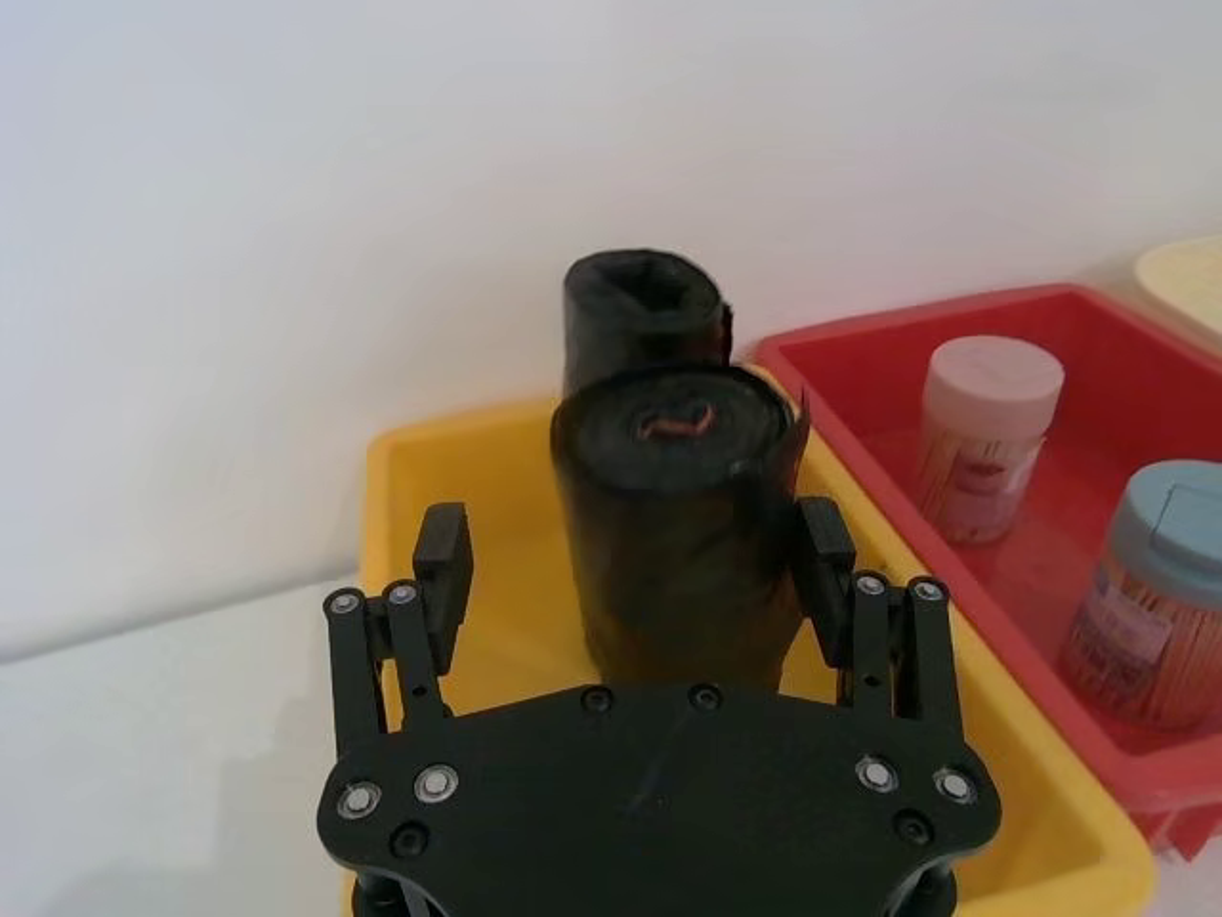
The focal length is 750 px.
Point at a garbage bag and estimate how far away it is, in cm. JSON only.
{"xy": [671, 499], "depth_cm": 13.4}
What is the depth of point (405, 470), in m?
0.32
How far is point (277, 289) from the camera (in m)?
0.27
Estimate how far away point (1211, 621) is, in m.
0.23
